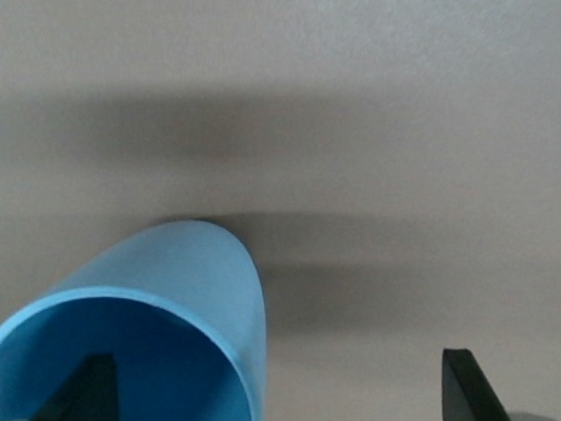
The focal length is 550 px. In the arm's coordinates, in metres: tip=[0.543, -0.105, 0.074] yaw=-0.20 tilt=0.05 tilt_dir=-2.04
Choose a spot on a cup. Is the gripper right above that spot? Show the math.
Cup: pixel (167, 301)
Spot straight below the gripper: (279, 361)
Offset right in the picture ≈ -0.026 m
Offset up in the picture ≈ 0.028 m
Picture right, in the arm's axes = (cos(yaw), sin(yaw)) = (cos(-0.20), sin(-0.20)) = (0.980, -0.199)
Picture up, in the arm's axes = (-sin(yaw), cos(yaw)) = (0.199, 0.980)
Move = offset right × picture right + offset up × picture up = -0.026 × (0.980, -0.199) + 0.028 × (0.199, 0.980) = (-0.020, 0.033) m
Goal = tip + move = (0.543, -0.105) + (-0.020, 0.033) = (0.523, -0.072) m
Distance to move = √((-0.020)² + 0.033²) = 0.039 m
Lined up (within 0.02 m)? 0.039 ≥ 0.02, so no
